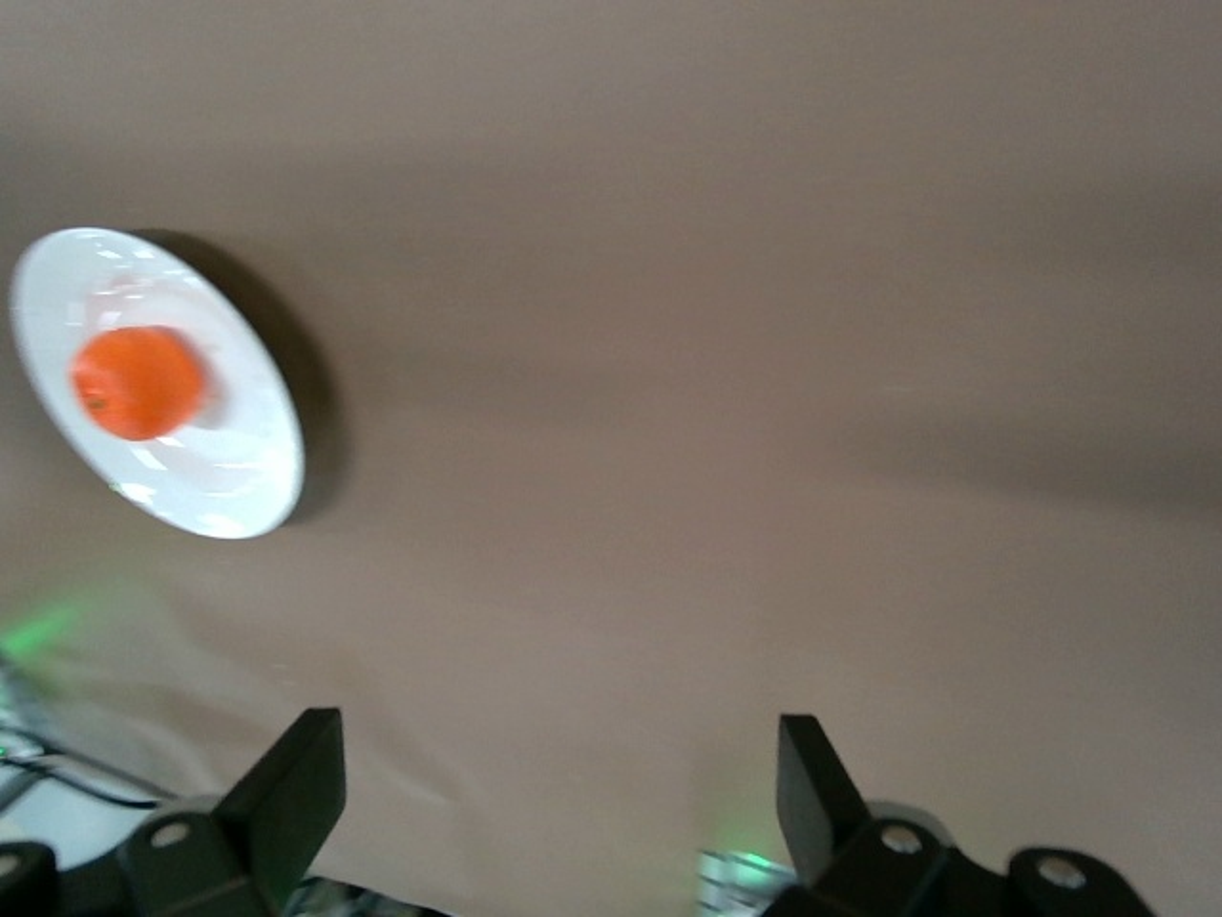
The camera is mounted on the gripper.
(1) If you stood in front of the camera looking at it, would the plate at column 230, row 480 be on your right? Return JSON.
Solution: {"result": "yes"}
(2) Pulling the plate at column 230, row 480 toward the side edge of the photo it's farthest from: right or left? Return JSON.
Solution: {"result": "right"}
